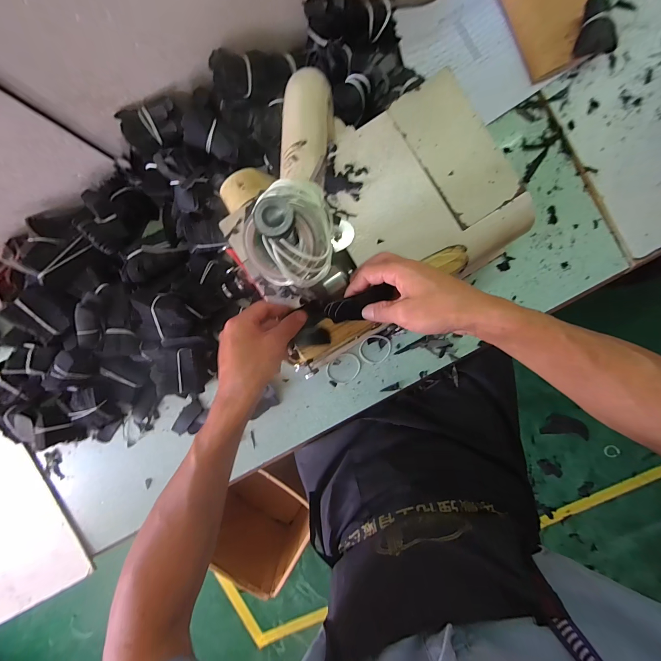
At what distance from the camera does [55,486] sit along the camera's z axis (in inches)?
21.79

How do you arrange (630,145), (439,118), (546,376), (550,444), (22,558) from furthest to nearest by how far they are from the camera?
(550,444), (22,558), (630,145), (439,118), (546,376)

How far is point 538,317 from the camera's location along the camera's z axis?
0.851ft

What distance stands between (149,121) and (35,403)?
1.637 feet

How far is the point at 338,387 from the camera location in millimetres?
531

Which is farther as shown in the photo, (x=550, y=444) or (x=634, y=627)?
(x=550, y=444)

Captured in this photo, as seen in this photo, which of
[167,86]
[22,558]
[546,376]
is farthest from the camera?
[22,558]

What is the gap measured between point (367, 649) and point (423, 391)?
1.216 ft

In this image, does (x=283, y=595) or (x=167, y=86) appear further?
(x=283, y=595)

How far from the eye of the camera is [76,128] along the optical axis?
40.7 centimetres

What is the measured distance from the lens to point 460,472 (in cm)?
48.2

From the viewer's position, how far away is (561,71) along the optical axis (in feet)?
1.598

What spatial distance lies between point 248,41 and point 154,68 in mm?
129

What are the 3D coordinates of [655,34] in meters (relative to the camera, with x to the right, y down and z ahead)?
(0.520, -0.473, 0.491)

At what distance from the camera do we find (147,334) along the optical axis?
47.1 centimetres

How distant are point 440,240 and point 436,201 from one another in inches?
1.87

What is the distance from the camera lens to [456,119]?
1.227 ft

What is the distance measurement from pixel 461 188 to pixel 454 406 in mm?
349

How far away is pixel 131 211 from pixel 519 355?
23.65 inches

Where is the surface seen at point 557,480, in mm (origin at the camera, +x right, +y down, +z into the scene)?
(964, 635, 1304)

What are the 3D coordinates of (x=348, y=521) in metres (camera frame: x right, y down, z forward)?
(0.025, 0.272, 0.437)

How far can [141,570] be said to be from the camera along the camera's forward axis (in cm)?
26.6

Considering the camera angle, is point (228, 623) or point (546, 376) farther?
point (228, 623)
